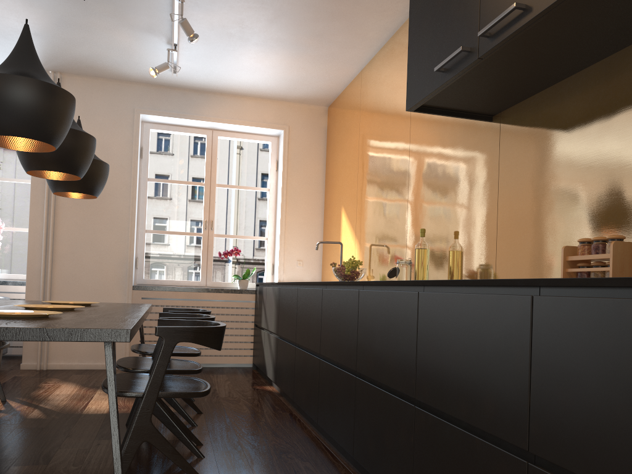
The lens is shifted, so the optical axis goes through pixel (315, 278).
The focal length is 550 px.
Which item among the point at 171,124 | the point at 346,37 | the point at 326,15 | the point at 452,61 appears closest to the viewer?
the point at 452,61

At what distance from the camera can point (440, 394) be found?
1.75 m

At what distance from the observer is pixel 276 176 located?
19.5ft

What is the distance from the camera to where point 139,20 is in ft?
13.3

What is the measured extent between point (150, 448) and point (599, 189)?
238cm

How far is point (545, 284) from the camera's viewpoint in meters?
1.28

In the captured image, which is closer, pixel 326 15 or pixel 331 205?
pixel 326 15

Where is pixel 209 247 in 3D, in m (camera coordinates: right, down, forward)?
(-1.12, -0.32, 5.73)

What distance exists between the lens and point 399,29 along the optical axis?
13.2 feet

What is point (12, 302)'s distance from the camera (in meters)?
3.60

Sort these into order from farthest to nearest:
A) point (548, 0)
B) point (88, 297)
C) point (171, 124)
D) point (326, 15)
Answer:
1. point (171, 124)
2. point (88, 297)
3. point (326, 15)
4. point (548, 0)

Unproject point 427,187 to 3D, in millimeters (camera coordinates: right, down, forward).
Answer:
(708, -573, 3468)

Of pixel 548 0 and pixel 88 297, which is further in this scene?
pixel 88 297

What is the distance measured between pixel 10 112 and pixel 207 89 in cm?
349

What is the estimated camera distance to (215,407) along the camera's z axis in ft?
12.4

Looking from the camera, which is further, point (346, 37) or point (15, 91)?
point (346, 37)

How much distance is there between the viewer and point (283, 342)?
13.6 ft

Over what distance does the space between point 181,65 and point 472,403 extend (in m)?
4.31

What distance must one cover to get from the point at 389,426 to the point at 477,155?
1568 millimetres

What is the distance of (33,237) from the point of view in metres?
5.08

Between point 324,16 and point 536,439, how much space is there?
11.4 ft

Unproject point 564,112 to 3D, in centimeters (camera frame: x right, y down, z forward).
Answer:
(103, -69, 227)

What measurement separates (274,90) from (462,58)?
352cm
